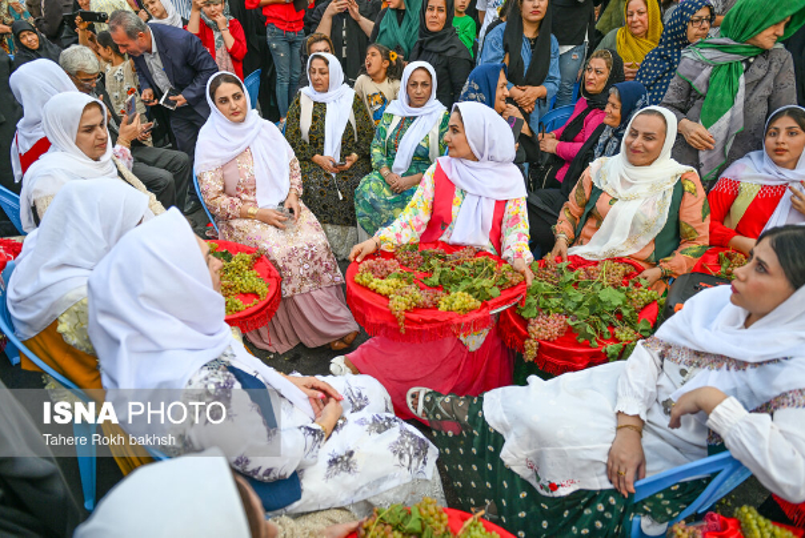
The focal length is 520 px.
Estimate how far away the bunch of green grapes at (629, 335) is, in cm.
252.1
